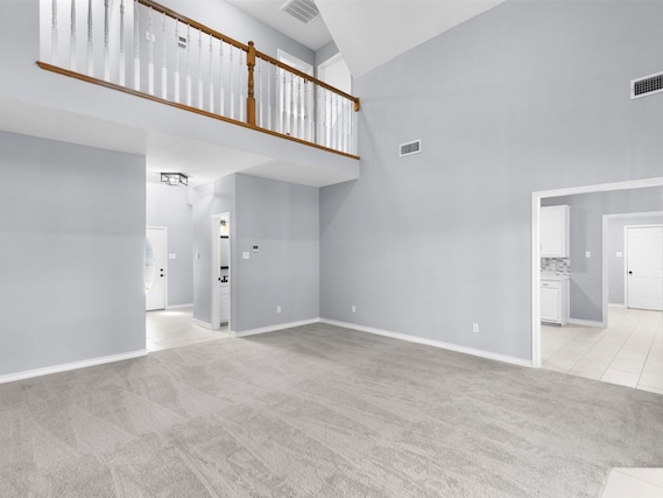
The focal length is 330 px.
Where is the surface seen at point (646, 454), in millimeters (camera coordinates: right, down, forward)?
(2204, 1434, 2230)

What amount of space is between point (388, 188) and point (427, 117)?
1.24m

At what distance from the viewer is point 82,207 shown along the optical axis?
4.27 m

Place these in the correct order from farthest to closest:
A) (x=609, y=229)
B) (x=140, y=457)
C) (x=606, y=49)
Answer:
(x=609, y=229)
(x=606, y=49)
(x=140, y=457)

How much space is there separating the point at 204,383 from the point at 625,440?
149 inches

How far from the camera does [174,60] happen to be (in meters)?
5.86

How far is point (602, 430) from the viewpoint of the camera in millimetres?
2536

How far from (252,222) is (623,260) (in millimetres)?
9199

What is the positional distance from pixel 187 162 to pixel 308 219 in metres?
2.48

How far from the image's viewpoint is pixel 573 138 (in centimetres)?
368

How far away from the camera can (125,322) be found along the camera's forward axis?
179 inches

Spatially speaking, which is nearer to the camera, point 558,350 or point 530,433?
point 530,433

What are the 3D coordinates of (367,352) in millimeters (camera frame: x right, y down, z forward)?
(518, 1459, 4669)

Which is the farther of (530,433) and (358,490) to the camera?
(530,433)

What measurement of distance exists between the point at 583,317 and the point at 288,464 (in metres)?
6.59

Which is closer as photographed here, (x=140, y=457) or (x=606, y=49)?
(x=140, y=457)

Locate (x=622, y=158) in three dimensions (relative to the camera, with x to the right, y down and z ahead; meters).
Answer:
(3.06, -0.96, 3.36)

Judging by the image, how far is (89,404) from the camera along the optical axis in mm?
3182

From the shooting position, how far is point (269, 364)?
4232 millimetres

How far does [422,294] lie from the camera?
512cm

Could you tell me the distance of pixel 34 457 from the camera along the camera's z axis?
7.79 feet

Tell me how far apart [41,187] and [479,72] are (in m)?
5.68

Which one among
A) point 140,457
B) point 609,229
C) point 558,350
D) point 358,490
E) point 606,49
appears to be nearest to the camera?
point 358,490
